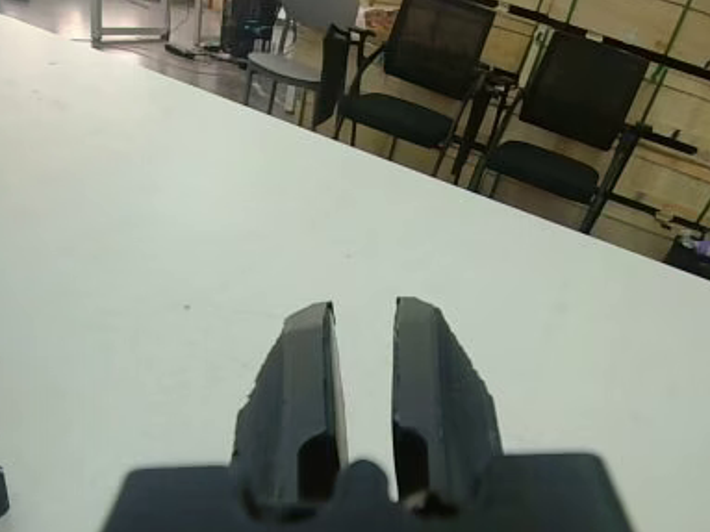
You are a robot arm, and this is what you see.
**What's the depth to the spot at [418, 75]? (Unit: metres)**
2.73

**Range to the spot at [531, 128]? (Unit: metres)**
2.73

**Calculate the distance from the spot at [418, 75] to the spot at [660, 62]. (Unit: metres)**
1.09

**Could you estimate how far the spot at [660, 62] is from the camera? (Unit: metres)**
2.57

